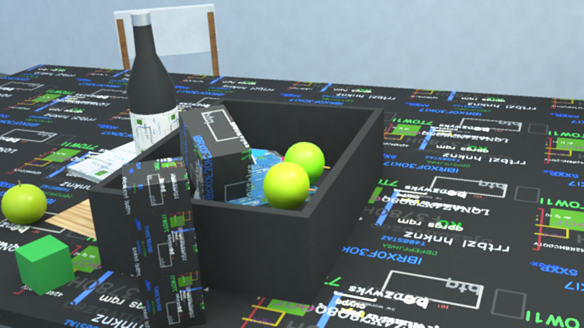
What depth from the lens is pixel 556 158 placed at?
115.9 centimetres

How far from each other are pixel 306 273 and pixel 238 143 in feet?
0.662

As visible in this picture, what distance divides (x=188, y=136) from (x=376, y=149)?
12.85 inches

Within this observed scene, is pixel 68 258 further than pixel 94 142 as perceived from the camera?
No

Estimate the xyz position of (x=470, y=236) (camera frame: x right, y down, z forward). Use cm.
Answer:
(25.2, 10.3, 92.3)

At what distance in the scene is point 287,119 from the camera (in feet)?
3.743

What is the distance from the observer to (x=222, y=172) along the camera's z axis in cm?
85.8

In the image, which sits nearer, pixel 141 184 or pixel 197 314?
pixel 141 184

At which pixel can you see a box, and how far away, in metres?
(163, 243), 0.713 metres

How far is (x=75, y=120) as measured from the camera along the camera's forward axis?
148.6cm

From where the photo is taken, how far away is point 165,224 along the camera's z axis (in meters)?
0.706

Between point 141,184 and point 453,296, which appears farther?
point 453,296

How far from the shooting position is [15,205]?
3.236ft

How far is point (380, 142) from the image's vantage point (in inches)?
42.87

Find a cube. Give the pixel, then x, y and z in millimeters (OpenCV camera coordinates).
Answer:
(45, 264), at (-314, 128, 832)

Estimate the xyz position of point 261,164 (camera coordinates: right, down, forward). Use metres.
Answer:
(-0.047, 0.001, 1.021)

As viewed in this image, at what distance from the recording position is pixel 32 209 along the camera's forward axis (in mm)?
996

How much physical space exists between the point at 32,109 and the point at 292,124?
0.763 m

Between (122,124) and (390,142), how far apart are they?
0.593m
